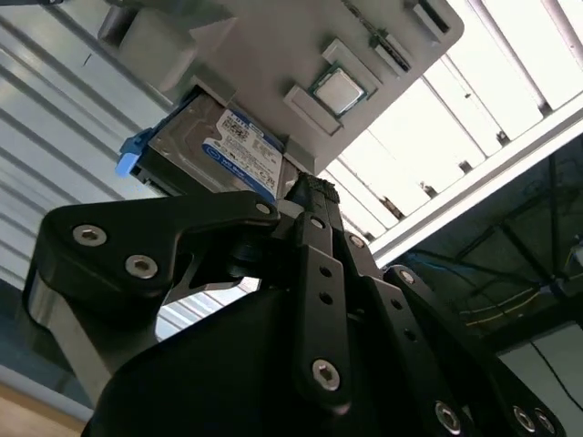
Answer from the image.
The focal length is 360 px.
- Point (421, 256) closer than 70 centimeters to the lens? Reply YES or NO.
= NO
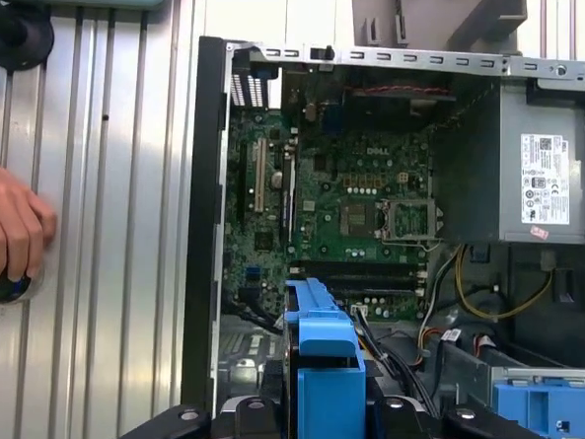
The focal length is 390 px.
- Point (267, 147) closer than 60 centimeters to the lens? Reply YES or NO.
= YES
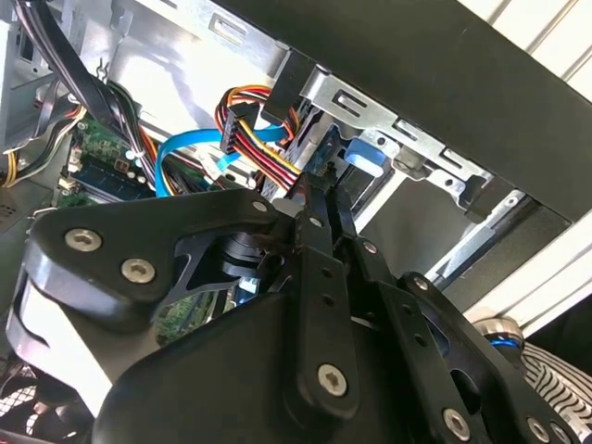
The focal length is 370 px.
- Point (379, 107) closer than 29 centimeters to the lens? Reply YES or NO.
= YES
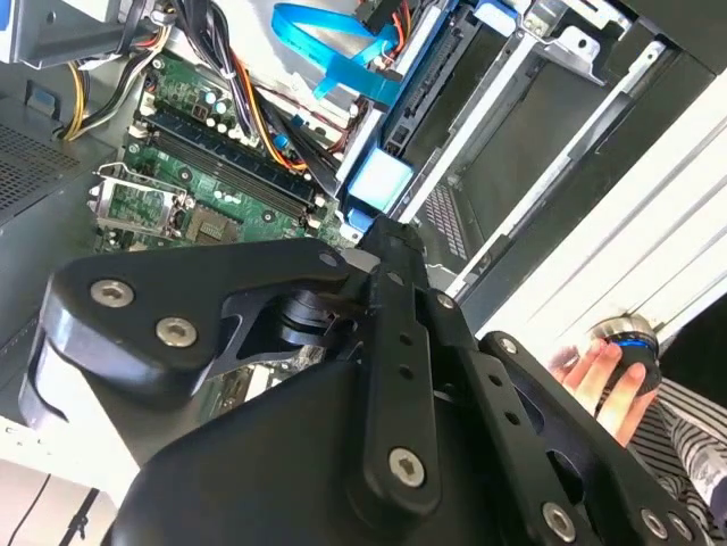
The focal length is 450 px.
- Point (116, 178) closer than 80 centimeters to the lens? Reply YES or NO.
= YES
